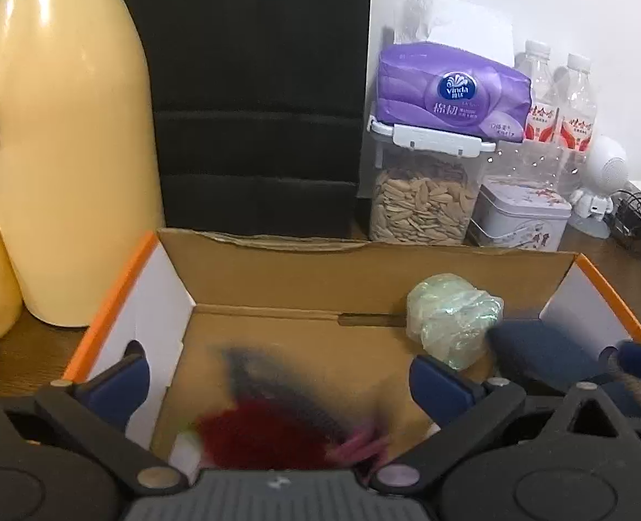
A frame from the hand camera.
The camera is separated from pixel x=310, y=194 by 38.8 cm.
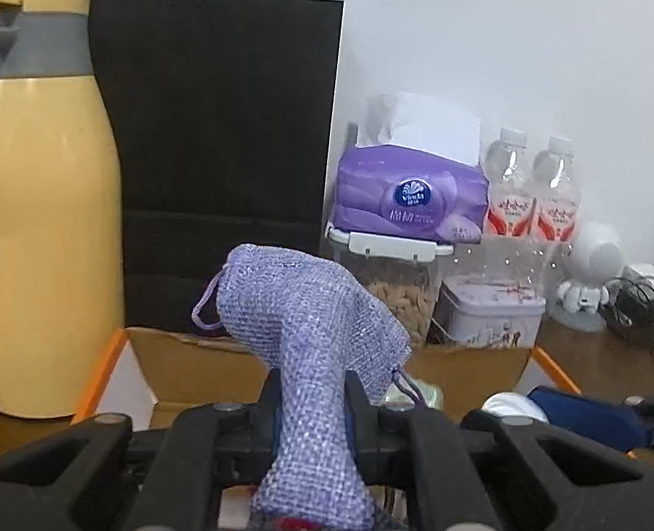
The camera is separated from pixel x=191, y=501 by 6.9 cm.
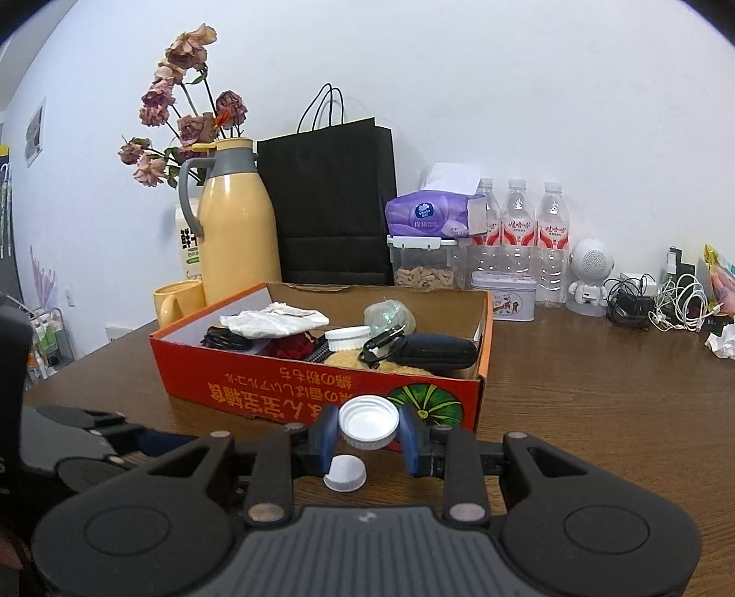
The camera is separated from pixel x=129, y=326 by 107.0 cm.
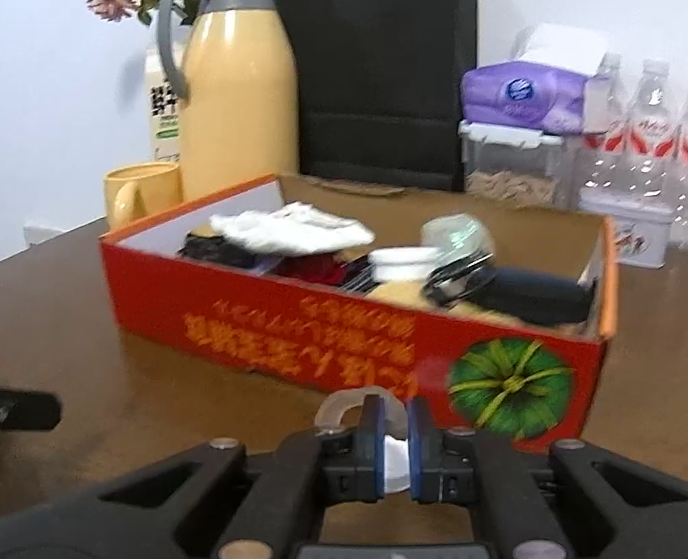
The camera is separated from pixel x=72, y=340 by 34.4 cm.
